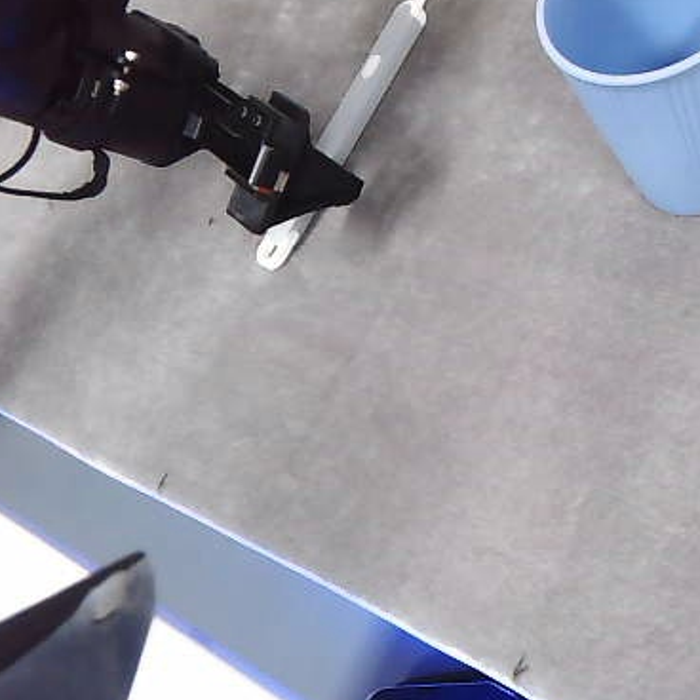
From the viewpoint of this photo, the brush near x=364, y=80 is 47.6 cm away.
To point right at the brush near x=364, y=80, I need to shift 5.0 cm left and 7.0 cm up.
